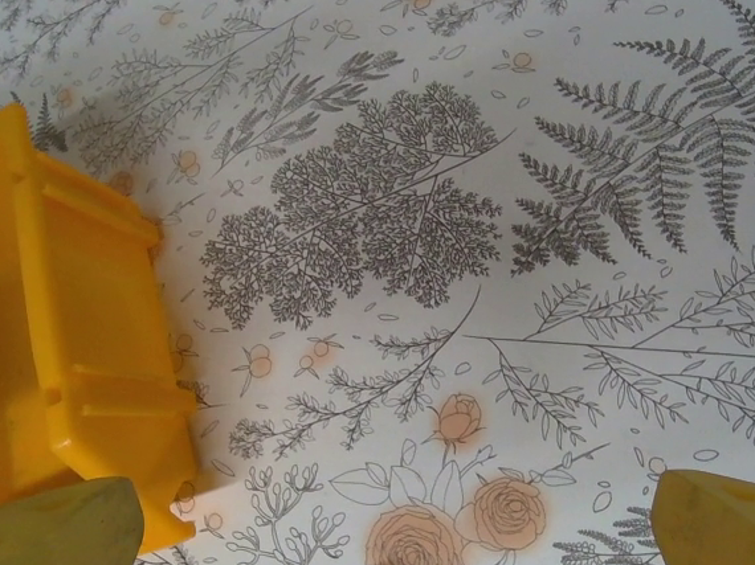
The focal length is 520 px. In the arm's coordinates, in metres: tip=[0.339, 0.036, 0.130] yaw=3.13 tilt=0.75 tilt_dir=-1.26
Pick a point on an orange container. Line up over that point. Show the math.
Orange container: at (56, 328)
Spot straight below the gripper: (479, 465)
Gap right in the picture ≈ -0.127 m
Gap up in the picture ≈ 0.048 m
Picture right, in the arm's axes = (cos(yaw), sin(yaw)) = (cos(3.13), sin(3.13)) = (-1.000, 0.012)
Picture up, in the arm's axes = (-sin(yaw), cos(yaw)) = (-0.012, -1.000)
Move = gap right * picture right + gap up * picture up = -0.127 * (-1.000, 0.012) + 0.048 * (-0.012, -1.000) = (0.126, -0.050) m
Target = tip + move = (0.339, 0.036) + (0.126, -0.050) = (0.465, -0.014) m
Distance to move = sqrt(0.126^2 + (-0.050)^2) = 0.136 m
Lined up before the move (within 0.02 m)? 0.136 >= 0.02, so no
